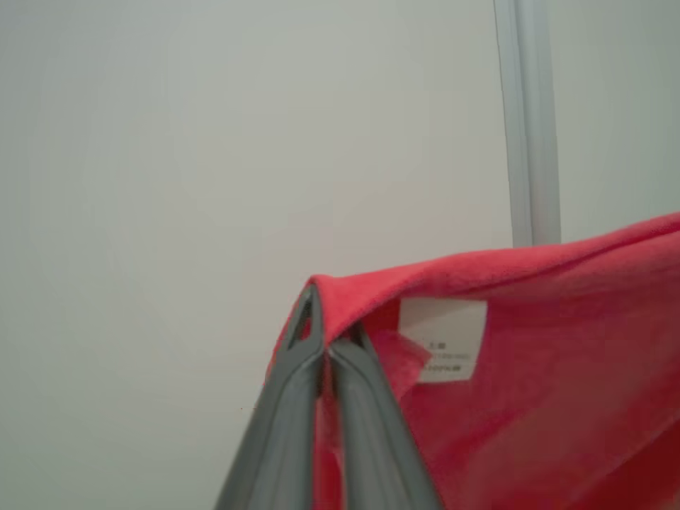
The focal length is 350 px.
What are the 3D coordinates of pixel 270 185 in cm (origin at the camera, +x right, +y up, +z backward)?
(-6.8, 6.8, -34.2)

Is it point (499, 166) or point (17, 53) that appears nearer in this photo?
point (17, 53)

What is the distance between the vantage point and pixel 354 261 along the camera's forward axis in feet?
1.211

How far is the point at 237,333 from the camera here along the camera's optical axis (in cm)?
34.0

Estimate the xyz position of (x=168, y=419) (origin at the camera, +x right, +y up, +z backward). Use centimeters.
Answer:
(-16.9, -16.3, -32.6)

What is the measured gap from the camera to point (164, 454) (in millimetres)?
325

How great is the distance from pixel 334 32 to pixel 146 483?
49.0 cm

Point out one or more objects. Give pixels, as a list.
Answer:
- red garment (588, 341)

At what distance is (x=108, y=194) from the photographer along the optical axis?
0.993ft

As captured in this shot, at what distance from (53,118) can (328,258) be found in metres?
0.274

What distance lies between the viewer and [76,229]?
297mm

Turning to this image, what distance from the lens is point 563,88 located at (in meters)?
0.436

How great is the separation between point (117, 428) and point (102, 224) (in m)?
0.195

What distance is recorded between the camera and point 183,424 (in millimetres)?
329

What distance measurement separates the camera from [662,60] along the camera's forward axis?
0.462m

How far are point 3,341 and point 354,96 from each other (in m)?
0.402

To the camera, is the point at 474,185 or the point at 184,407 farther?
the point at 474,185
